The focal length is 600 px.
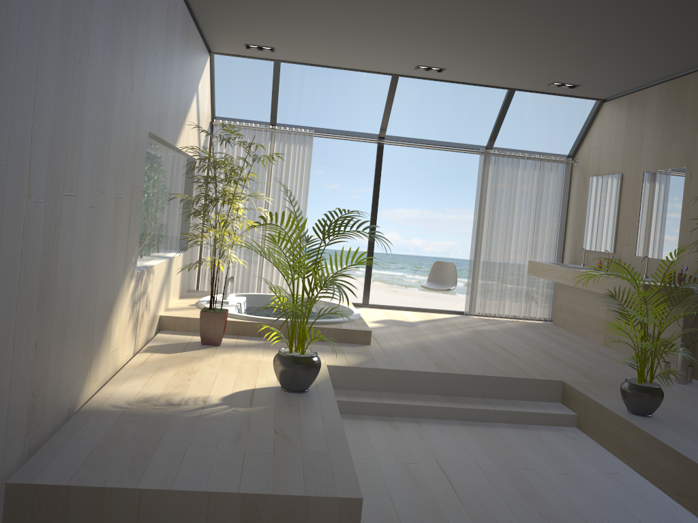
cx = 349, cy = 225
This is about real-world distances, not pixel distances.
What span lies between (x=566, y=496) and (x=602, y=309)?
11.9 ft

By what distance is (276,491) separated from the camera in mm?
2382

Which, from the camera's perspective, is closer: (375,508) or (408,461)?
(375,508)

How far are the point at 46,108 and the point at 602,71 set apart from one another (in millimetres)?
5192

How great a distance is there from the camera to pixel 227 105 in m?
16.8

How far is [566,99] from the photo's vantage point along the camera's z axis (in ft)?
56.3

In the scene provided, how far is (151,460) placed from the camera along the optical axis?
8.40 ft

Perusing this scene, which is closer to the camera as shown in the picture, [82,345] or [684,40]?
[82,345]

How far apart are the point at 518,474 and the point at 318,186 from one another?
1458 cm

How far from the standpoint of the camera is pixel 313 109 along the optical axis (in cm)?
1757

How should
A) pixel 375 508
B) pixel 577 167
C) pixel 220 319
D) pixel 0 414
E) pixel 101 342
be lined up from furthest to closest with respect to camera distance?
1. pixel 577 167
2. pixel 220 319
3. pixel 101 342
4. pixel 375 508
5. pixel 0 414

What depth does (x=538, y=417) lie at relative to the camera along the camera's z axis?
4347 mm

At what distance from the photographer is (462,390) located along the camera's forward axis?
4563mm

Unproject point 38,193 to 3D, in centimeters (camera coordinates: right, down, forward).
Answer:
(-122, -13, 236)

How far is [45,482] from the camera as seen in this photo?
89.7 inches

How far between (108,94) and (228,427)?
1810mm

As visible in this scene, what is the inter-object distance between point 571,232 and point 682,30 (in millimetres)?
3402

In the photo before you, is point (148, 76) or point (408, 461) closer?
point (408, 461)

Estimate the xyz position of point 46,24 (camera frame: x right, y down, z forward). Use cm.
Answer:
(-115, -76, 229)

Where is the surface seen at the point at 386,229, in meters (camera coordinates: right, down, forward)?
(1.12, 0.11, 17.84)

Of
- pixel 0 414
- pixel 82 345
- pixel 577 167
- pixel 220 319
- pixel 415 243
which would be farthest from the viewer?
pixel 415 243

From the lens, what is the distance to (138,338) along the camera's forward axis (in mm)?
4354

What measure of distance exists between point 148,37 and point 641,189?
4.94 m
